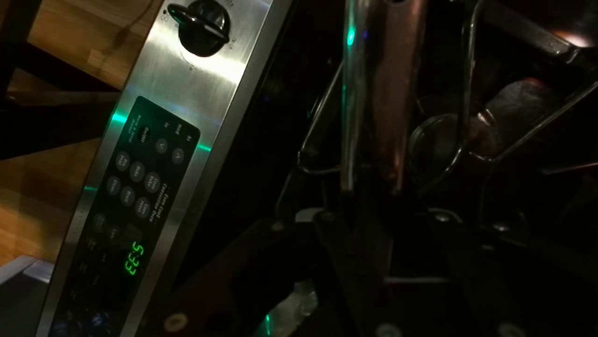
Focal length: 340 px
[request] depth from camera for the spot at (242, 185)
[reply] 29.2 cm
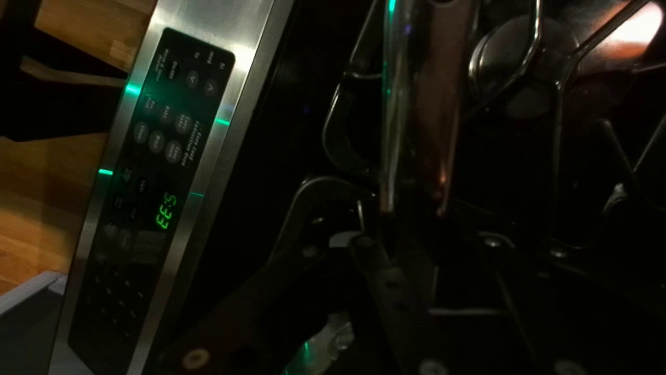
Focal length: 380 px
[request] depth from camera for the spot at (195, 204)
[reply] 30.3 cm
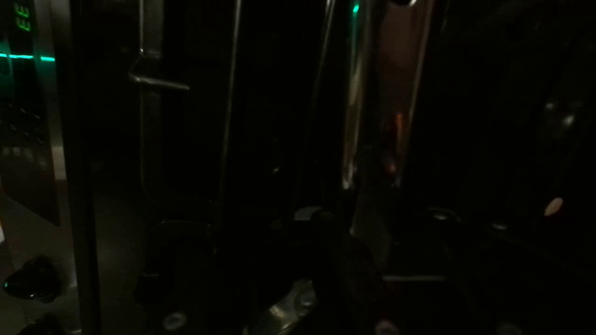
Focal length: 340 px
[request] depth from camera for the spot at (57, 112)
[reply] 25.3 cm
